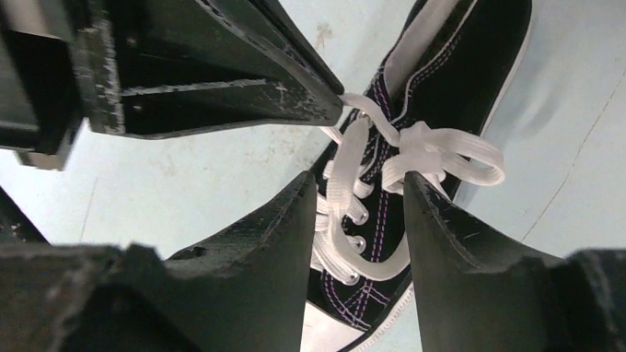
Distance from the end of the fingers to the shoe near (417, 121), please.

Estimated at 5.0 centimeters.

